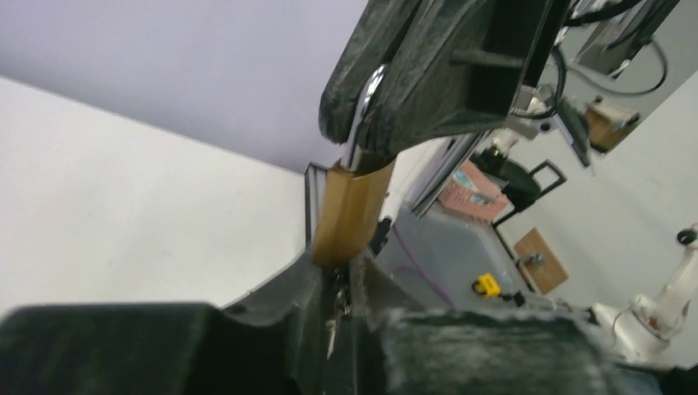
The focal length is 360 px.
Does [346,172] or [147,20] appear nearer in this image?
[346,172]

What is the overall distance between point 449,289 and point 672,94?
7.772ft

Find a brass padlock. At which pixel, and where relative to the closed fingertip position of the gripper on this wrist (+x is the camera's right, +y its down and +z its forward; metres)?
(350, 214), offset (0.004, -0.013, -0.051)

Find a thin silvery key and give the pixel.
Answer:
(332, 339)

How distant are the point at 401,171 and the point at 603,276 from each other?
7.475 ft

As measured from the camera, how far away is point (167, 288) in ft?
1.510

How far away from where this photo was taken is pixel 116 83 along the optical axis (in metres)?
0.675

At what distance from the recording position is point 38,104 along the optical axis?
1.946ft

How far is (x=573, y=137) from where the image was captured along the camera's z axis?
0.652m

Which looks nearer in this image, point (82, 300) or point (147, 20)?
point (82, 300)

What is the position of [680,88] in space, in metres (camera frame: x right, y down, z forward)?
(1.954, -0.677, 2.115)

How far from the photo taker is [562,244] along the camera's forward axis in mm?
2470

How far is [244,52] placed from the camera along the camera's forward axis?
0.672 meters

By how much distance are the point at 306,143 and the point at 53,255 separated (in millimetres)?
501

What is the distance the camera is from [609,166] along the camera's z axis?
7.701 feet

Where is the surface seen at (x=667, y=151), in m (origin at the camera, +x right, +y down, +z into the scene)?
(1.841, -0.292, 2.074)

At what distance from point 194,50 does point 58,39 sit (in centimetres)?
22.7

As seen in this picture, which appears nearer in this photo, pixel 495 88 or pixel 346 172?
pixel 346 172

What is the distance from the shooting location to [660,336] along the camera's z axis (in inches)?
32.19
